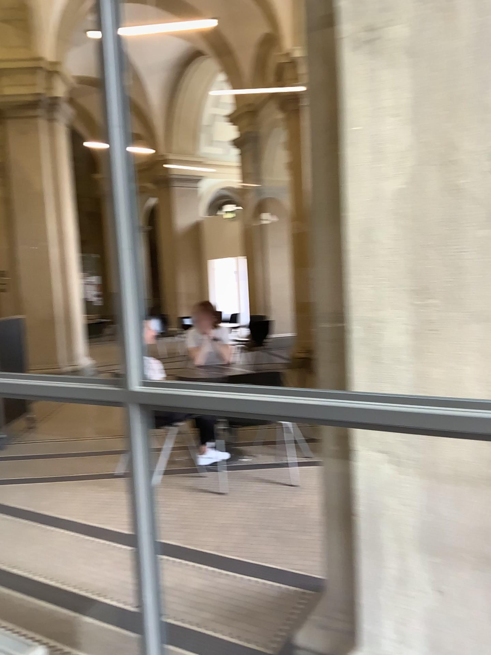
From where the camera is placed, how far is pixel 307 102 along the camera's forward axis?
1800 millimetres

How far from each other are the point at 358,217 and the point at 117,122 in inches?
28.2

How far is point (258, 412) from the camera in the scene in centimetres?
135

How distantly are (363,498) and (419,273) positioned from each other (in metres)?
0.70

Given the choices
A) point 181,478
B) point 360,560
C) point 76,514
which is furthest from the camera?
point 181,478

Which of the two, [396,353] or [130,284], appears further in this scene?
[396,353]

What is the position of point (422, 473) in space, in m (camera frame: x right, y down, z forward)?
(0.51, 0.43, 1.56)

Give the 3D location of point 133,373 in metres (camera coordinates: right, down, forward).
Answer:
(-0.32, 0.13, 1.52)

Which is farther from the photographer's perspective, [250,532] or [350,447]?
[250,532]

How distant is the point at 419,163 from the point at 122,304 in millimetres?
896

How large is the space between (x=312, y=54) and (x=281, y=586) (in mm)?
2206

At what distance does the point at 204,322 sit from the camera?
4953mm

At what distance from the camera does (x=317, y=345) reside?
191cm

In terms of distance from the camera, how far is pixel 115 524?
11.0ft

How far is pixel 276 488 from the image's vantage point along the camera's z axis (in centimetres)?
373

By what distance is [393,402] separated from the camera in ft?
3.86

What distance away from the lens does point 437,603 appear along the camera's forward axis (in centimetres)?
158

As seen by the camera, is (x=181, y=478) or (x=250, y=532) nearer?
(x=250, y=532)

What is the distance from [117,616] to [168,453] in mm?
2090

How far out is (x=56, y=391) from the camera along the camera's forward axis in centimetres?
164

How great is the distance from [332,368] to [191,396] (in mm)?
593

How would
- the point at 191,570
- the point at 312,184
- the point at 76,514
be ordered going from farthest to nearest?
the point at 76,514 > the point at 191,570 > the point at 312,184

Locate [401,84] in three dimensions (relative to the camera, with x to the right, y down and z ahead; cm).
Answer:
(42, -66, 148)
